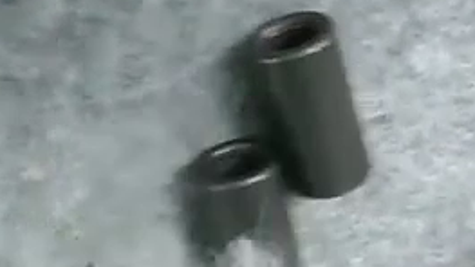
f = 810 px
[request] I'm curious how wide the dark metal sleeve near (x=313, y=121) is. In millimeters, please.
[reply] 16 mm
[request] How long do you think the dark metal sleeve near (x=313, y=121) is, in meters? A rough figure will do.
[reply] 0.04 m
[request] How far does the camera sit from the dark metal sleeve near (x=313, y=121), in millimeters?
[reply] 153 mm
